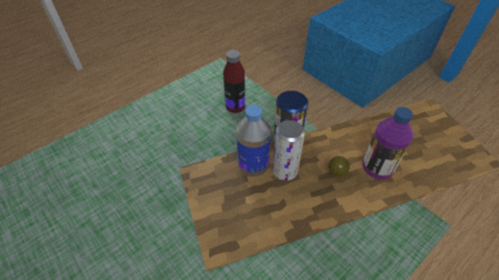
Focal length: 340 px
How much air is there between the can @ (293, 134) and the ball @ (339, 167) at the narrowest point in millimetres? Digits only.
63
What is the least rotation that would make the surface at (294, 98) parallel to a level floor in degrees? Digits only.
0
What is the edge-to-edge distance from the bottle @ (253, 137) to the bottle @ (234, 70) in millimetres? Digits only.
132
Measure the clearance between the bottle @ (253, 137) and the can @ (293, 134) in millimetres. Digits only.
11
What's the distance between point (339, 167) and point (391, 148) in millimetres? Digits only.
105
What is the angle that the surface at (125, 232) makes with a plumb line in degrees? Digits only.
90
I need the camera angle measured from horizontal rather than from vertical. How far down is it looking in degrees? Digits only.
49
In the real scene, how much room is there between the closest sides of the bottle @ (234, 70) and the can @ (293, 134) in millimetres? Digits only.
182
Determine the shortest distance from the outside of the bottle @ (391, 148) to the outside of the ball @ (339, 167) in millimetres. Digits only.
37
